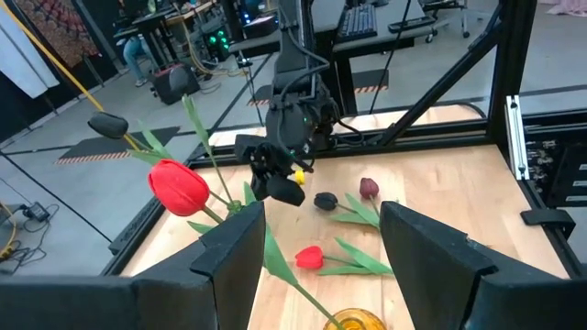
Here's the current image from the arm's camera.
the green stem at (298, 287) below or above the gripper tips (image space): Below.
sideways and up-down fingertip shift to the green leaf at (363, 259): Right: 91 mm / down: 229 mm.
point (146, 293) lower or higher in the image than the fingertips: Lower.
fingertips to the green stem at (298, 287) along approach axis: 117 mm.
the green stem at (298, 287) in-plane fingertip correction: Left: 8 mm / down: 136 mm.
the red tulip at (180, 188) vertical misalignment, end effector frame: Down: 32 mm.
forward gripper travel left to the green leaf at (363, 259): 279 mm.
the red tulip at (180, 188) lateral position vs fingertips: Left: 95 mm.
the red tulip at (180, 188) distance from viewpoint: 216 mm.
